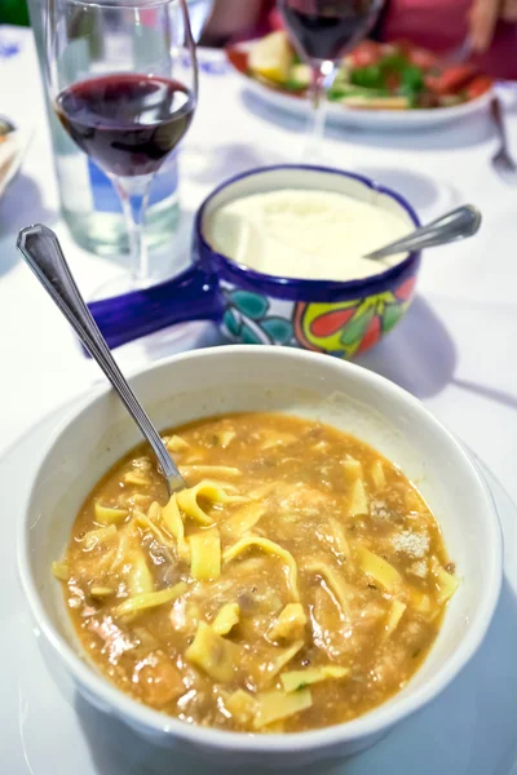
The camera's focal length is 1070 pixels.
Could you tell me whether the lemon wedge would fit into a gap 2 centimetres wide?
No

How long is the white plate at 362,114 please?
In the real world, the longest dimension of the white plate at 362,114 is about 21 centimetres.

Any idea how wide the blue ceramic pot is?
In reality, the blue ceramic pot is 10 centimetres wide.

Which has the lower depth value, the blue ceramic pot or the lemon wedge?
Between the blue ceramic pot and the lemon wedge, the one that comes first in depth is the blue ceramic pot.

How much distance lies between the white plate at 362,114 and the blue ceramic pot at 273,295, point to point?
distance from the white plate at 362,114 to the blue ceramic pot at 273,295 is roughly 36 centimetres

Give the true size of the blue ceramic pot along its longest axis.
From one end to the other, the blue ceramic pot is roughly 19 centimetres.

